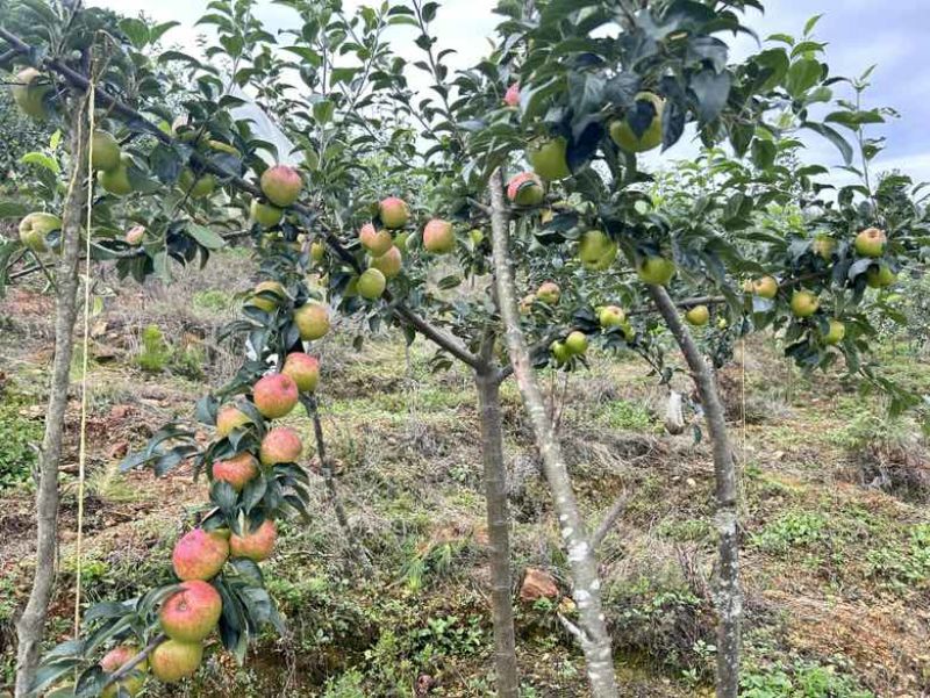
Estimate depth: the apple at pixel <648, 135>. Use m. 1.25 metres
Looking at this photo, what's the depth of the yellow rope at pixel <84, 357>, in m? 1.31 metres
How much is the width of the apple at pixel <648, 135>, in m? 0.07 metres
